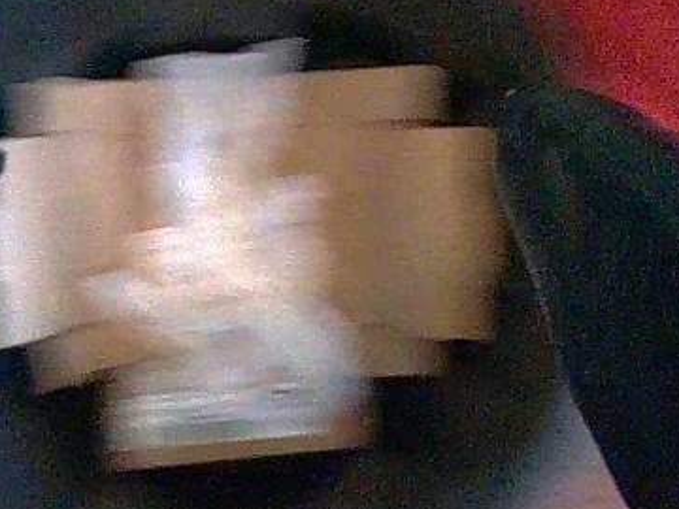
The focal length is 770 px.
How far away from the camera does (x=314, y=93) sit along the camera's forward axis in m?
0.341

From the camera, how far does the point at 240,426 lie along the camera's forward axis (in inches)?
13.90

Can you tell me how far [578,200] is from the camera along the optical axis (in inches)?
3.30

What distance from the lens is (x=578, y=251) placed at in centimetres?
8.6

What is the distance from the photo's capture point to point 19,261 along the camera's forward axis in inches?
13.08

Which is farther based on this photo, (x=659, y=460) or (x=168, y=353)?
(x=168, y=353)

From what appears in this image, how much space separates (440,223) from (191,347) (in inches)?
4.94

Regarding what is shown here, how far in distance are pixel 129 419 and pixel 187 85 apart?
0.156 m

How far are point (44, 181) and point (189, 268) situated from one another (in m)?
0.076

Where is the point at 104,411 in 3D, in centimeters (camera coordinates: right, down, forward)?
(-10.9, 7.3, 34.9)

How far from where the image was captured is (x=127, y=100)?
329 mm

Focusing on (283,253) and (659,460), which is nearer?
(659,460)

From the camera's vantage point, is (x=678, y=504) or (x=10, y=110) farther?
(x=10, y=110)

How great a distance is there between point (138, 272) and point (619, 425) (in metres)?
0.288

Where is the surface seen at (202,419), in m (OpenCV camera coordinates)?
(-0.064, 0.076, 0.352)

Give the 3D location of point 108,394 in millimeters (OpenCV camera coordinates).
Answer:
(-108, 66, 350)

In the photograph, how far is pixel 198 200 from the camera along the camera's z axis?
0.337 metres

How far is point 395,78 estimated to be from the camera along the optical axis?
33.0cm

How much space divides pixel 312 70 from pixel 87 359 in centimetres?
16.9

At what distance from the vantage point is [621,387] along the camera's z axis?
81mm
